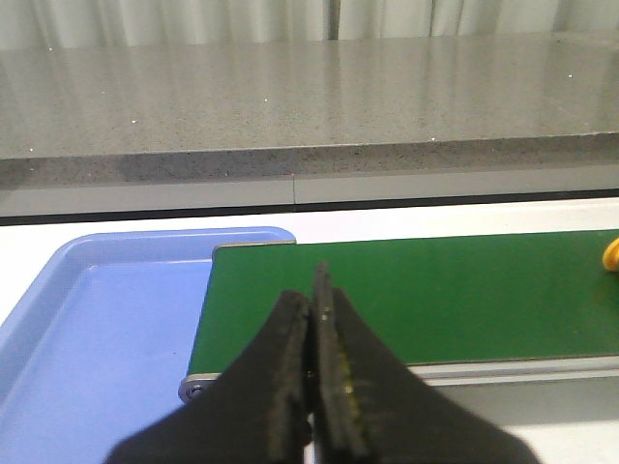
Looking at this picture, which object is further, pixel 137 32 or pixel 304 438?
pixel 137 32

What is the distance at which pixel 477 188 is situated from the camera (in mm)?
627

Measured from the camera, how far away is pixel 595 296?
1.230ft

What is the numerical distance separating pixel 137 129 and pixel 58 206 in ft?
0.47

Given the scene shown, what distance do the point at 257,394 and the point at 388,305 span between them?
0.32 meters

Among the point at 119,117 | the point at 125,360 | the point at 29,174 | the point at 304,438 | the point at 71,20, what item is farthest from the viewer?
the point at 71,20

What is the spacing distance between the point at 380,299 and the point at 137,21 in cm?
91.5

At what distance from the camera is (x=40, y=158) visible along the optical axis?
1.897 feet

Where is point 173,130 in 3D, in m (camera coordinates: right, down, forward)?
(-0.184, -0.108, 0.640)

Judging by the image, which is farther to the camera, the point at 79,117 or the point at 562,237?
the point at 79,117

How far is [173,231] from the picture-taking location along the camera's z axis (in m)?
0.54

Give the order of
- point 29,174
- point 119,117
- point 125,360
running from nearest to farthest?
point 125,360 < point 29,174 < point 119,117

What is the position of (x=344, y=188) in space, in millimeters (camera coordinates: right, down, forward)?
(45, -30, 621)

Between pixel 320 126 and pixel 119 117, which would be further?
pixel 119 117

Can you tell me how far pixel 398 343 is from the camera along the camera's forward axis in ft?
1.12

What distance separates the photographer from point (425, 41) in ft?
3.48

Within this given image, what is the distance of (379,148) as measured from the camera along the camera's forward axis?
588 millimetres

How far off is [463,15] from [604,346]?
3.220 feet

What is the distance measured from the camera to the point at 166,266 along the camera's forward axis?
0.53 metres

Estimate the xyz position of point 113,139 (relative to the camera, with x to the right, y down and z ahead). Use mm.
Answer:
(-254, -92, 616)

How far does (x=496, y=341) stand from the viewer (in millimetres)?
341

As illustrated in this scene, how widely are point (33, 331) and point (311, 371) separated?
43.1 cm

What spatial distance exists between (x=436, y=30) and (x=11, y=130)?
2.970 ft
